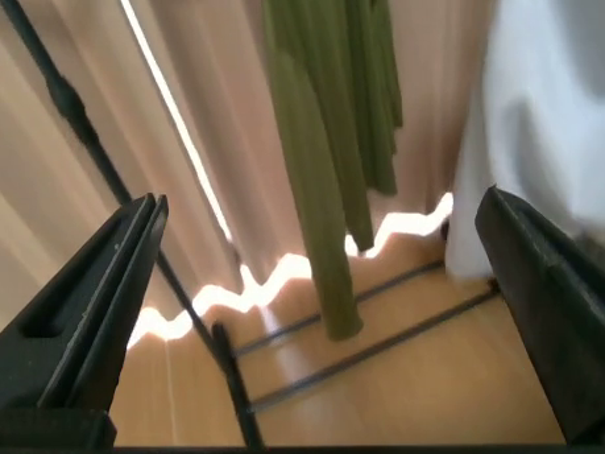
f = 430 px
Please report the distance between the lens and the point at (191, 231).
Roughly 1.112 m.
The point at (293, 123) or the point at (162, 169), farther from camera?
The point at (162, 169).
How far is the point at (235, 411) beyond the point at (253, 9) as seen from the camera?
Roughly 0.245 m.
